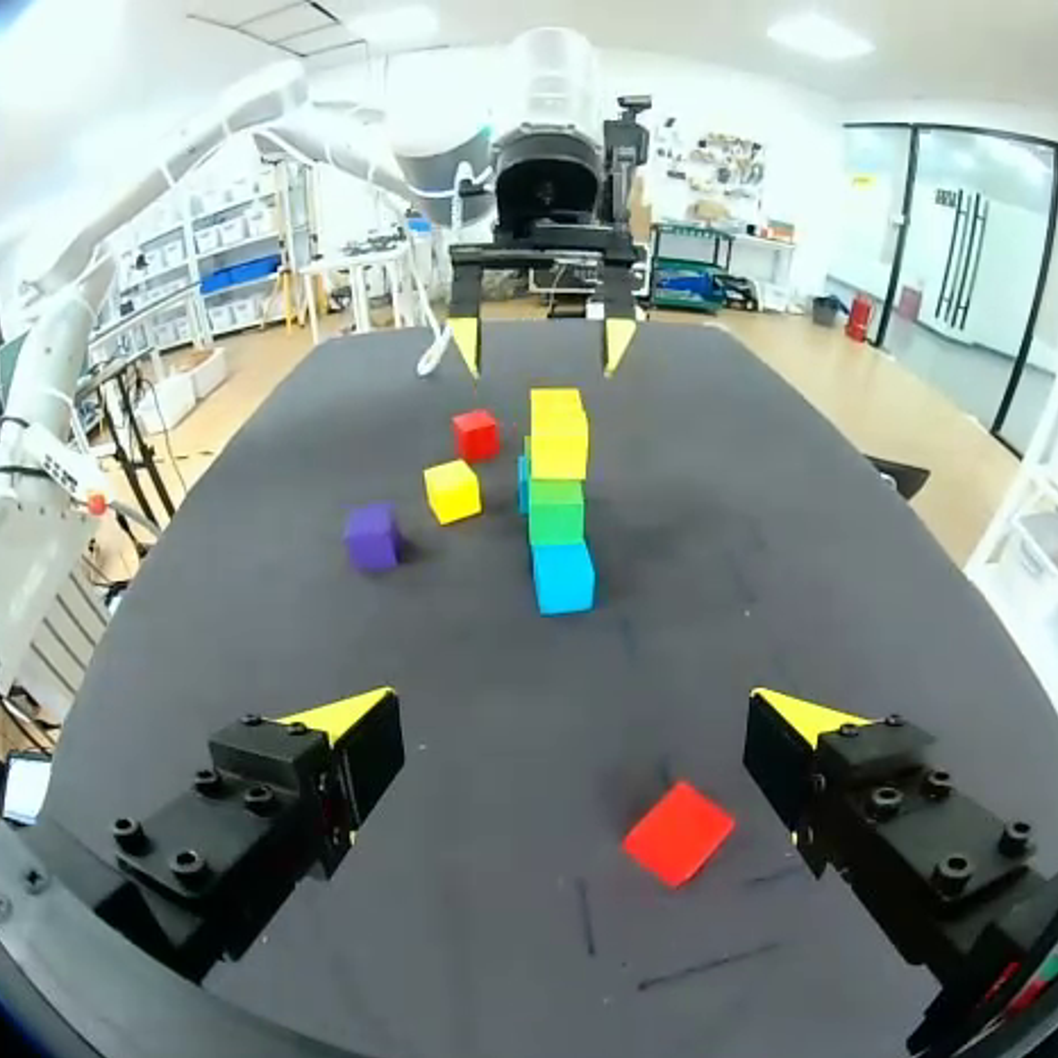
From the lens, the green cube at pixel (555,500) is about 26.0 centimetres away.
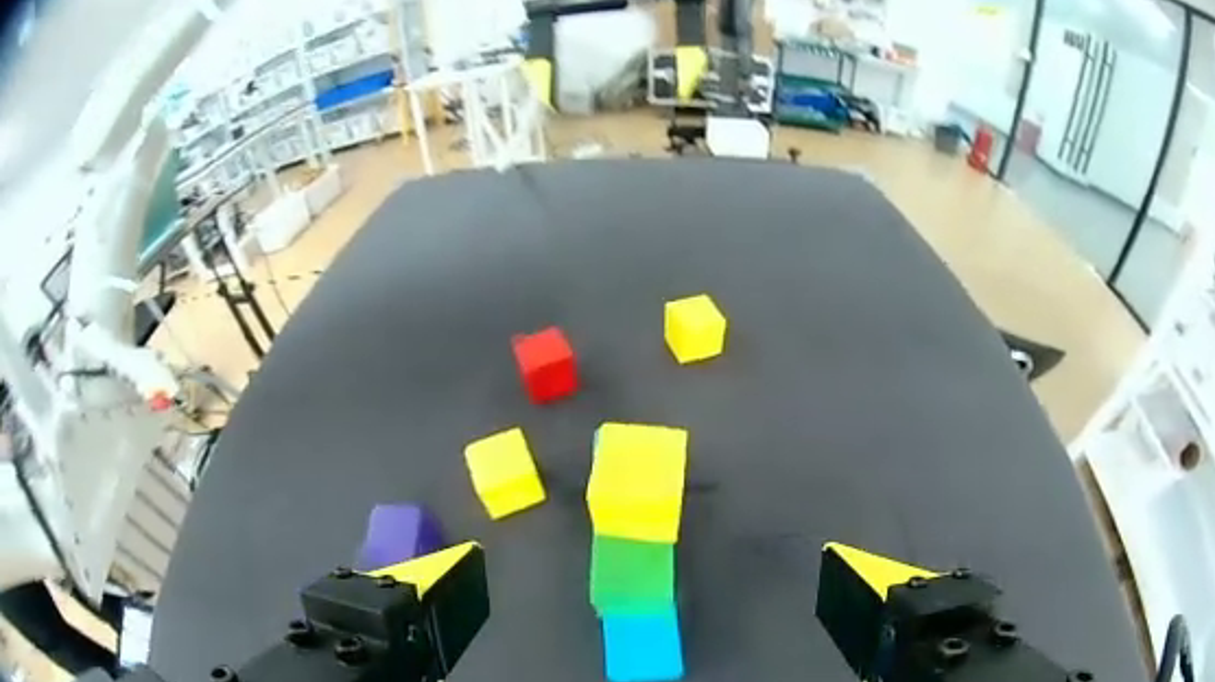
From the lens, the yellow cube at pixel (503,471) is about 21.5 centimetres away.
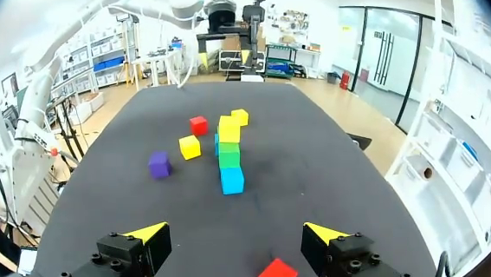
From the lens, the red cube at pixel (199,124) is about 38.0 centimetres away.
